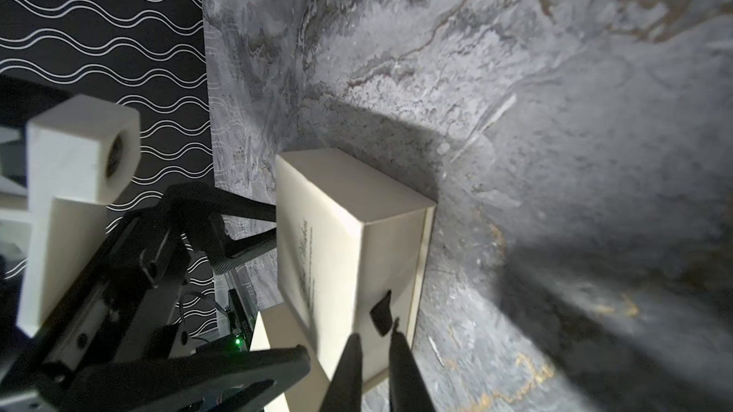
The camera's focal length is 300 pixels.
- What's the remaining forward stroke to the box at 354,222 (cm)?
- 1.9 centimeters
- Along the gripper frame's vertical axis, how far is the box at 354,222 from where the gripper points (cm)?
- 3.3 centimeters up
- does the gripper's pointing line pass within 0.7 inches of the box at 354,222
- No
